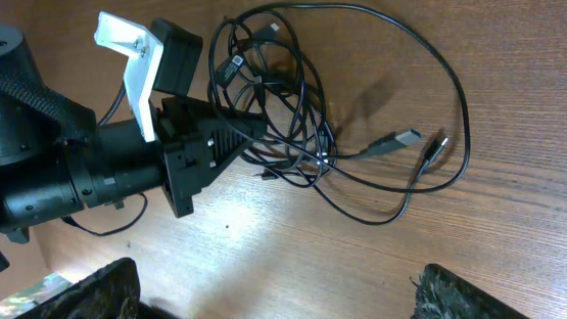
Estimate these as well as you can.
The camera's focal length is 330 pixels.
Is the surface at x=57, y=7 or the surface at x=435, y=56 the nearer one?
The surface at x=435, y=56.

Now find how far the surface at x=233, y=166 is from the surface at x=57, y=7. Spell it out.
Thirty-nine centimetres.

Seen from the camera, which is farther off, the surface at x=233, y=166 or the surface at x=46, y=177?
The surface at x=233, y=166.

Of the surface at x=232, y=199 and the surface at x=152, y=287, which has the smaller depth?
The surface at x=232, y=199.

